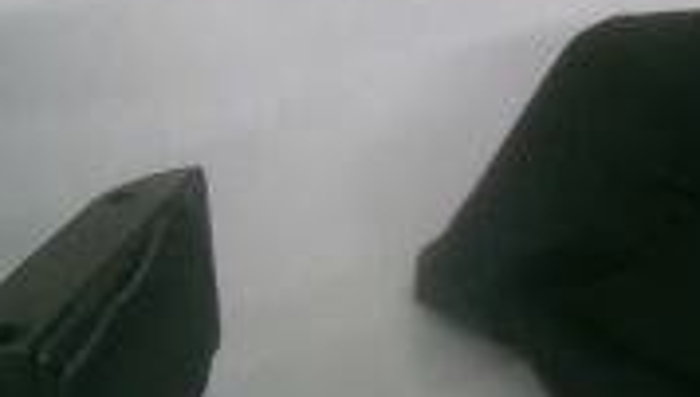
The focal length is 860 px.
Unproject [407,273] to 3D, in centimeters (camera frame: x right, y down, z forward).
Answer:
(1.0, 1.2, 14.4)

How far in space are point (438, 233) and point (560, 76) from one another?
3.8 centimetres

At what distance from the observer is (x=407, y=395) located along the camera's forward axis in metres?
0.14

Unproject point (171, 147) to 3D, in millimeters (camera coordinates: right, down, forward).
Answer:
(-31, -9, 156)

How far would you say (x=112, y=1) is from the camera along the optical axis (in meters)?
0.17

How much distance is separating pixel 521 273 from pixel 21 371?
0.296 feet

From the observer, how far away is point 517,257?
5.45 inches

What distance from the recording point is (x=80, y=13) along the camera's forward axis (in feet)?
0.56

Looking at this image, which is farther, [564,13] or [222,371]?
[564,13]

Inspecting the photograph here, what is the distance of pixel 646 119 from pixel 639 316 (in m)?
0.04

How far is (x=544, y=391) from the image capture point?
0.14 metres

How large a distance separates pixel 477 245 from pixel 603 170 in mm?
25

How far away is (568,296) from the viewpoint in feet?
0.44

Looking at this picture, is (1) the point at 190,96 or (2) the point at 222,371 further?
(1) the point at 190,96

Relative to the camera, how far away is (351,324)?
141 millimetres

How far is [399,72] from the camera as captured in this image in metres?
0.16

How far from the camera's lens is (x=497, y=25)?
165 millimetres

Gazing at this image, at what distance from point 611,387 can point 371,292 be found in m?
0.04

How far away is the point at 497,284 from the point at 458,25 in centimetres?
5.5

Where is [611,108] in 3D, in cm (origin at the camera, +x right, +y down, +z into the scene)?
(4.6, -1.6, 14.5)
